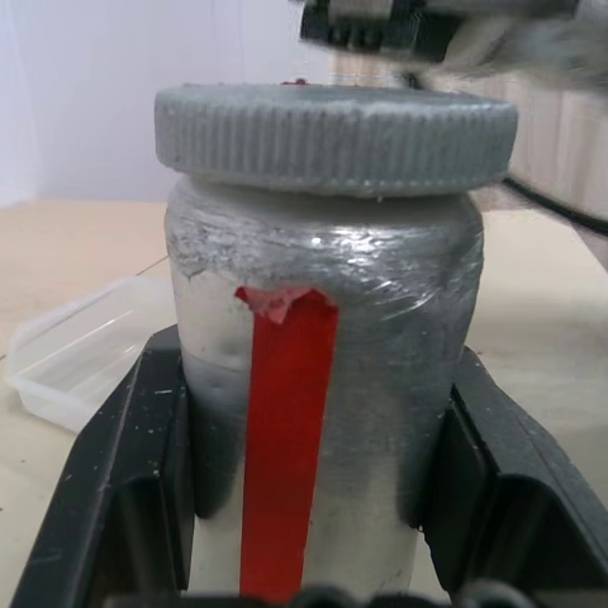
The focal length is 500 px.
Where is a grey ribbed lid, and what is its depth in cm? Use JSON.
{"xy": [324, 158], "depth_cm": 5.4}
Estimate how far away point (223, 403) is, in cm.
6.7
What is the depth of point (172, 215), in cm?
6.6
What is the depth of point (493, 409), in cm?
6.8
